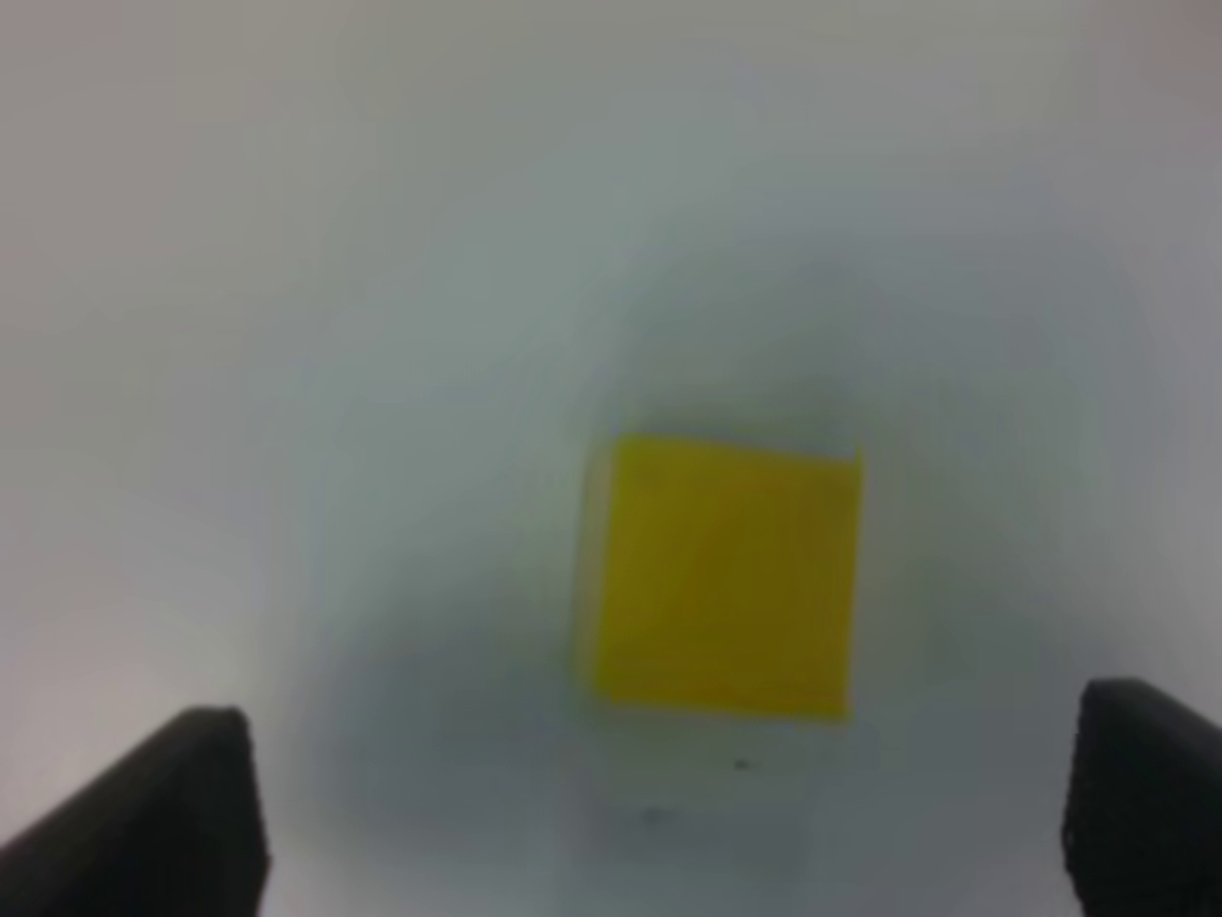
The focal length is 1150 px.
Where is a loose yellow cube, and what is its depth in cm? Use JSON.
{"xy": [722, 574], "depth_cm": 16.7}
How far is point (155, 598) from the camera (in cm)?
19.4
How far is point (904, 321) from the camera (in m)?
0.217
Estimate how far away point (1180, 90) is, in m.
0.229
